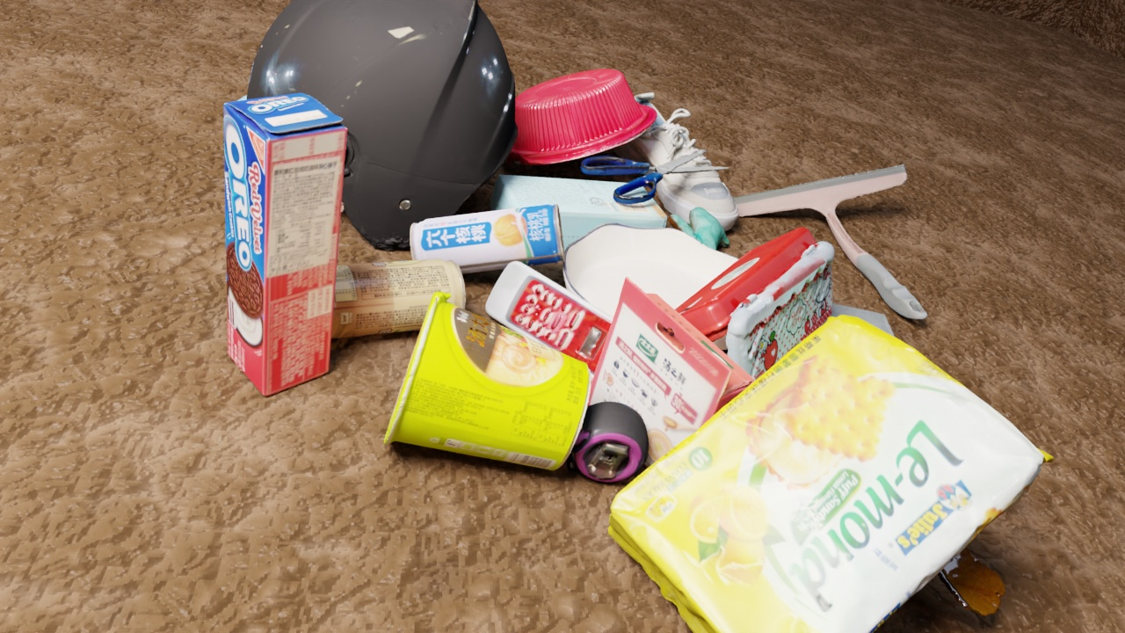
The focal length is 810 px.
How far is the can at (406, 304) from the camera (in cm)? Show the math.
Opposite edges: (335, 301), (465, 292)
Real span across the line of sight ~ 10.7 cm
Span in pixels = sqrt((465 - 335)**2 + (301 - 292)**2) = 130 px
Depth = focal length * real span / span in pixels = 810 * 10.7 / 130 = 66.7 cm
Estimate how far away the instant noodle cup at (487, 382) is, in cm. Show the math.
Opposite edges: (408, 362), (583, 419)
Real span across the line of sight ~ 13.0 cm
Span in pixels = sqrt((583 - 408)**2 + (419 - 362)**2) = 184 px
Depth = focal length * real span / span in pixels = 810 * 13.0 / 184 = 57.2 cm
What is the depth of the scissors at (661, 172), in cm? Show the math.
Opposite edges: (586, 174), (721, 166)
Real span across the line of sight ~ 14.9 cm
Span in pixels = sqrt((721 - 586)**2 + (174 - 166)**2) = 135 px
Depth = focal length * real span / span in pixels = 810 * 14.9 / 135 = 89.4 cm
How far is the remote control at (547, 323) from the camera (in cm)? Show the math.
Opposite edges: (495, 282), (606, 341)
Real span across the line of sight ~ 10.7 cm
Span in pixels = sqrt((606 - 495)**2 + (341 - 282)**2) = 126 px
Depth = focal length * real span / span in pixels = 810 * 10.7 / 126 = 68.8 cm
